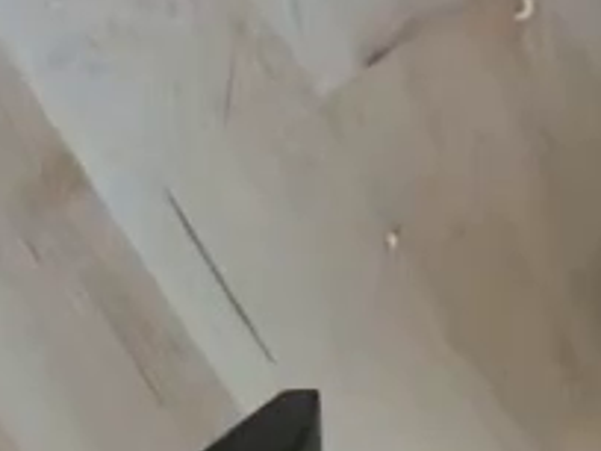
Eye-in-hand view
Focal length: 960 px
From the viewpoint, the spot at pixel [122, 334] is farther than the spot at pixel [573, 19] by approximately 0.025 meters.
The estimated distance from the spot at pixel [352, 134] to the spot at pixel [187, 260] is 0.040 meters.
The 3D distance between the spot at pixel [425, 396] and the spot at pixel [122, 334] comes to 0.061 meters.
